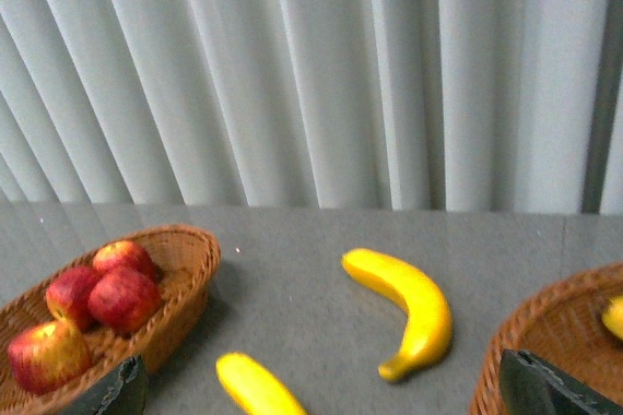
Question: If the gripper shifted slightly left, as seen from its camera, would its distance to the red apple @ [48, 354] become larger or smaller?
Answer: Smaller.

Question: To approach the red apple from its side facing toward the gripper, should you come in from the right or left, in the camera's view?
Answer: Right.

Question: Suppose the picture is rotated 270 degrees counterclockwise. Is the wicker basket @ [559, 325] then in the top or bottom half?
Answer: Bottom.

